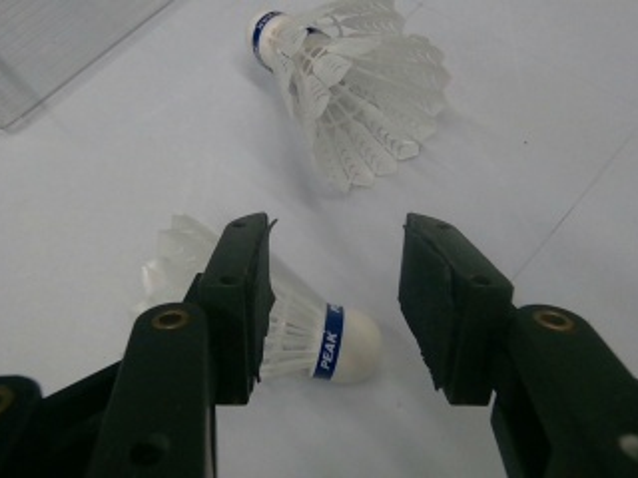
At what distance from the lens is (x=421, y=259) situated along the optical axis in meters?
0.095

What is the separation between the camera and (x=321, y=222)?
18.5 centimetres

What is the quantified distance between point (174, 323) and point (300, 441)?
0.099 metres

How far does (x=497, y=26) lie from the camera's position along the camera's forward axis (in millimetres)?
219

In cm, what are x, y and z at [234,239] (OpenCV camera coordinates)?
(-1.9, 0.0, 9.4)

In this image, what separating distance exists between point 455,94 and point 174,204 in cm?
14.0

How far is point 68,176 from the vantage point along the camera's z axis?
0.692 ft

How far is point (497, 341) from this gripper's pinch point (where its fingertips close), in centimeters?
4.5

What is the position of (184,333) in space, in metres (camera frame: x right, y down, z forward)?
(-0.022, 0.015, 0.069)

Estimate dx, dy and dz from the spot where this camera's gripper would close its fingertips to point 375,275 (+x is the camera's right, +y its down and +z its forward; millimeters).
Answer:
(18, 6, 60)

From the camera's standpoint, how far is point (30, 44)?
25.2 cm

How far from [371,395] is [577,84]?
166 millimetres

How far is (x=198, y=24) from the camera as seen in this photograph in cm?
24.4

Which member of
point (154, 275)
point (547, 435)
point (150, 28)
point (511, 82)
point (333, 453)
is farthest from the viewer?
point (150, 28)

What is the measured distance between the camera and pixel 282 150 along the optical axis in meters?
0.202

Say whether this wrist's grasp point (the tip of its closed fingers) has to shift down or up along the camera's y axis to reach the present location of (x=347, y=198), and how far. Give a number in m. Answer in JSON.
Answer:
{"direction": "up", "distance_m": 0.026}

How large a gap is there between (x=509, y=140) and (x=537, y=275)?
0.204 ft

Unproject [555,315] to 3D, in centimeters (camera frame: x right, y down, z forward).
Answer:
(4.0, 1.3, 7.5)

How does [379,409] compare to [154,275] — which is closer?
[154,275]

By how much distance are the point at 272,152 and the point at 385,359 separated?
0.347 feet

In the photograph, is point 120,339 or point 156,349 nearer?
point 156,349

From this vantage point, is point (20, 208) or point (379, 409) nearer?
point (379, 409)

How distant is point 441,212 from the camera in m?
0.181

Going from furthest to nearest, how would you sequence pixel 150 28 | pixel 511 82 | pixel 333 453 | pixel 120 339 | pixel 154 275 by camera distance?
pixel 150 28 > pixel 511 82 > pixel 120 339 > pixel 333 453 > pixel 154 275

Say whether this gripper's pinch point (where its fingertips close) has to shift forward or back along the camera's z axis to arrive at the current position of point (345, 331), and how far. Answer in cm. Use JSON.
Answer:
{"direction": "forward", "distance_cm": 3.2}

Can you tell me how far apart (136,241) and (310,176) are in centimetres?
8.3

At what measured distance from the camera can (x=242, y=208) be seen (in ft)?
0.631
